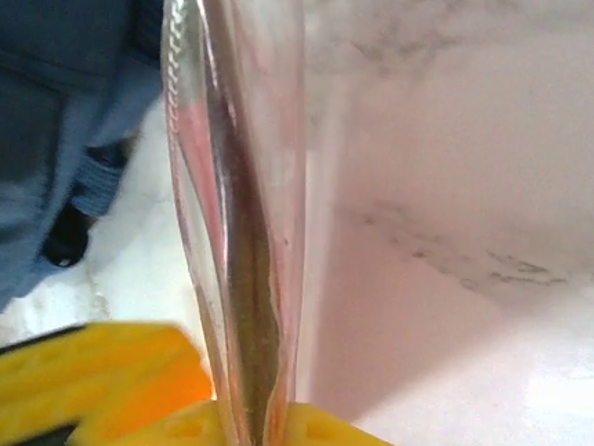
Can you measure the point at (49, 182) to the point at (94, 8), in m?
~0.058 metres
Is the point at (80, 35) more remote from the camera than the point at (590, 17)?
Yes
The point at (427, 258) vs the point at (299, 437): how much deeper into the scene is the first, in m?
~0.054 metres
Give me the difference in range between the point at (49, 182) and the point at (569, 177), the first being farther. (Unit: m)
~0.062 metres
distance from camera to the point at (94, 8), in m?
~0.147 metres
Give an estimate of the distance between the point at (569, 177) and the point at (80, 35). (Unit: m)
~0.128 metres
